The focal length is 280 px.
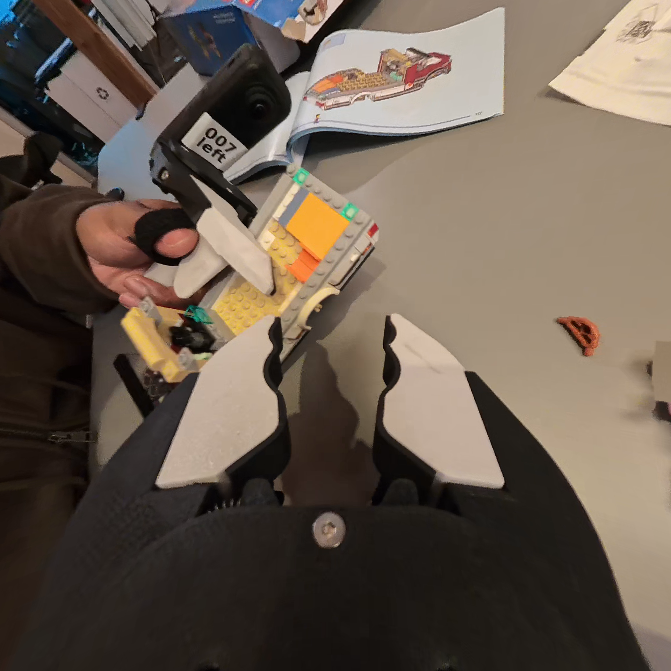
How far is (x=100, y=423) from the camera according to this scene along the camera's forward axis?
0.868 feet

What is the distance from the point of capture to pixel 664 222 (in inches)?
5.41

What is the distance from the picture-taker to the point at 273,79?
19.0 centimetres

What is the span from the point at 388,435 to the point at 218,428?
0.143 feet

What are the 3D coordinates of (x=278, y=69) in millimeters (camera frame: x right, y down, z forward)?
(-71, -331, 351)

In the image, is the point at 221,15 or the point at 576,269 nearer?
the point at 576,269

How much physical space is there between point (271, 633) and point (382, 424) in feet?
0.146

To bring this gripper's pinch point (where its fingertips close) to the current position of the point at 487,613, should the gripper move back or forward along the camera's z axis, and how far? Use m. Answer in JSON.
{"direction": "back", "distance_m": 0.104}

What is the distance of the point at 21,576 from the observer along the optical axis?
0.181 m

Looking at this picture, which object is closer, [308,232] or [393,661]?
[393,661]

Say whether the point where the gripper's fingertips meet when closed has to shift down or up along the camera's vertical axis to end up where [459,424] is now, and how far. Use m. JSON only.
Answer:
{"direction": "down", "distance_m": 0.032}

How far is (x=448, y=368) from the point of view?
9.3 centimetres

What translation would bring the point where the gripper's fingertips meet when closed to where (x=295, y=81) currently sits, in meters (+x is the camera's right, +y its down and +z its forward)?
(-0.043, -0.271, 0.165)

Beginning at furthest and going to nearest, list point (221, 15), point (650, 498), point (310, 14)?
1. point (221, 15)
2. point (310, 14)
3. point (650, 498)

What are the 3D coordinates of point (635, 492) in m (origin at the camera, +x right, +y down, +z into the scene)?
(0.117, 0.062, 0.110)

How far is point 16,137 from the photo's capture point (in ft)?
8.791

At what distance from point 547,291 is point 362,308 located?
0.338 ft

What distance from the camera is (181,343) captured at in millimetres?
160

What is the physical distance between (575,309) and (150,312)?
22.6 cm

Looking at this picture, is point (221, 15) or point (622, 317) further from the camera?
point (221, 15)

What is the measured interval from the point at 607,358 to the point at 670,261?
5.6cm

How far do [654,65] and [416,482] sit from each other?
0.264 meters

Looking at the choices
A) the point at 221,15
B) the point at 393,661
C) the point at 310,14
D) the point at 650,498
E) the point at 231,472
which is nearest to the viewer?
the point at 393,661

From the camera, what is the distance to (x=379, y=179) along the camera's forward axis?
0.746 ft

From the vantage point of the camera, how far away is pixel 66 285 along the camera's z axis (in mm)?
255

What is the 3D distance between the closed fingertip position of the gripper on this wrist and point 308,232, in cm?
4.8

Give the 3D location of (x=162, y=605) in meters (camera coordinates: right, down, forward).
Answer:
(-0.026, 0.040, 0.042)
